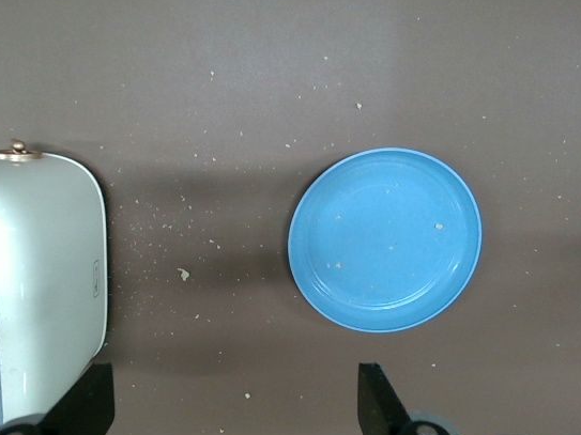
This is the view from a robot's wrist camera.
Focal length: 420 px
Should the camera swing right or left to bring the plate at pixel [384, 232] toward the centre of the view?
right
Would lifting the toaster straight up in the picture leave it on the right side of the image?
no
